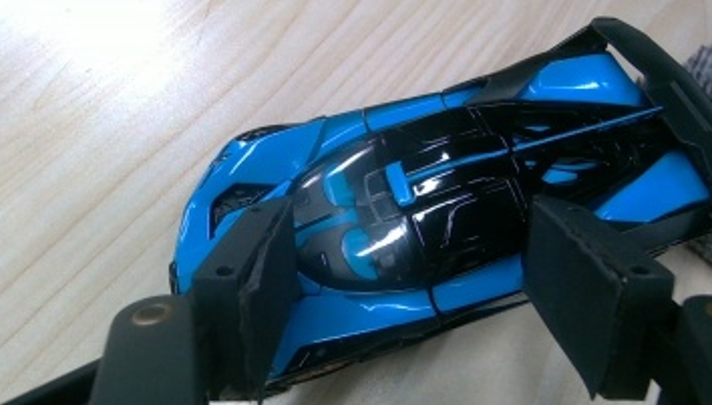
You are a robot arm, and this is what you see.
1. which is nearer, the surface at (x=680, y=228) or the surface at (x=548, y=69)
the surface at (x=680, y=228)
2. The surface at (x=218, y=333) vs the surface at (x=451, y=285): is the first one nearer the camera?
yep
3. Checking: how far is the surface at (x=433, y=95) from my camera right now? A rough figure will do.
5 in
